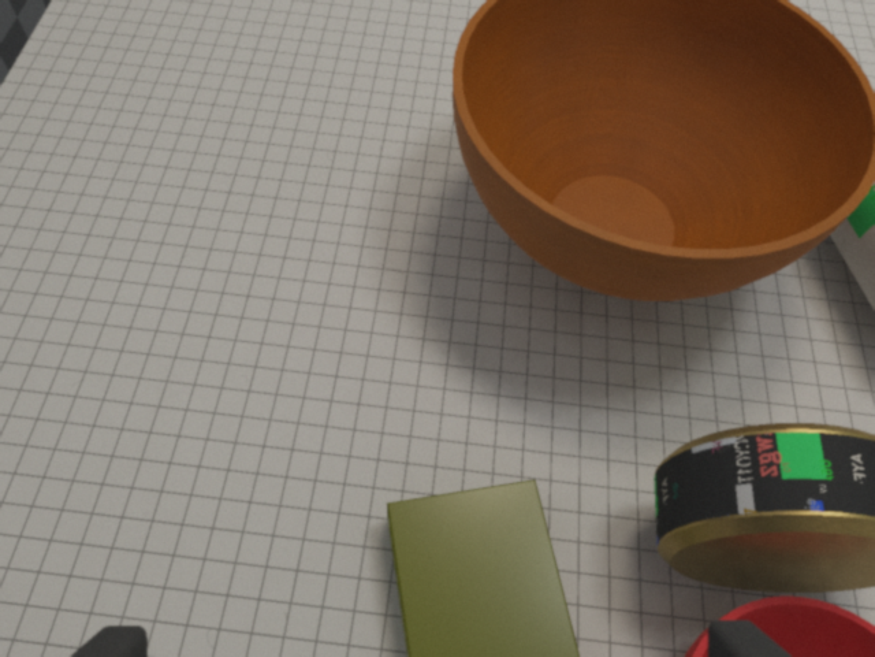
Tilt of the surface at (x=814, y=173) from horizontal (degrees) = 69
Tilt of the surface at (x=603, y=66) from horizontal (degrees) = 60
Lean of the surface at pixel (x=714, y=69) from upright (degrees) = 27
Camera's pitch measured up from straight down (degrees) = 31
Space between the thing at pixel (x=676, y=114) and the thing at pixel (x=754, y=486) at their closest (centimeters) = 5
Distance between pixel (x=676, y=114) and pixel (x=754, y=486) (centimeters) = 22
